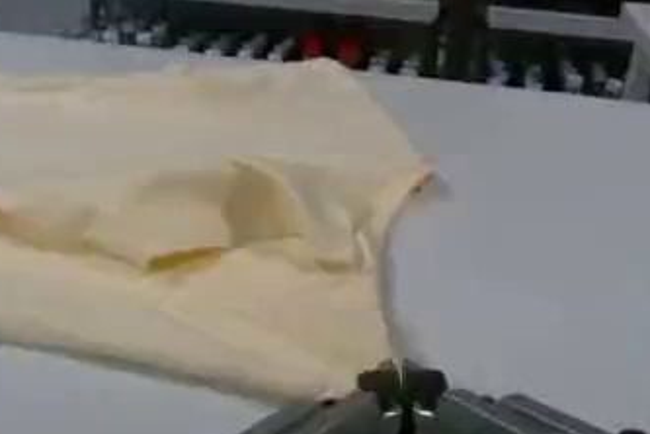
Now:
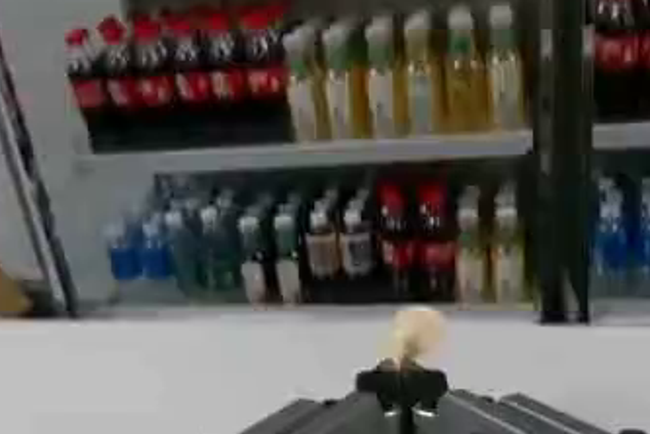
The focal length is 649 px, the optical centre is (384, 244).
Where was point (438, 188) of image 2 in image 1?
[354, 47]
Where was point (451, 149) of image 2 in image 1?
[368, 7]
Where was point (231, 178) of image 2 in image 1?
[167, 14]
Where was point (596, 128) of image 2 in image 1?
[491, 8]
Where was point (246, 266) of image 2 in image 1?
hidden
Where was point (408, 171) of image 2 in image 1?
[330, 29]
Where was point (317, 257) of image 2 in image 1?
hidden
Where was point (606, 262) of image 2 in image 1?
hidden
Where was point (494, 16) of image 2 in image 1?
out of view
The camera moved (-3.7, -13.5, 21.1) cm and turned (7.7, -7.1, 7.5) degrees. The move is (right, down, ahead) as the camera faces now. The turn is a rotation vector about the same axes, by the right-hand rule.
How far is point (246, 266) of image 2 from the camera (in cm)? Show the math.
Same point in image 1: hidden, so can't triangulate
Depth ≈ 129.3 cm
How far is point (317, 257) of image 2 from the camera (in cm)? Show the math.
Same point in image 1: hidden, so can't triangulate
Depth ≈ 126.1 cm
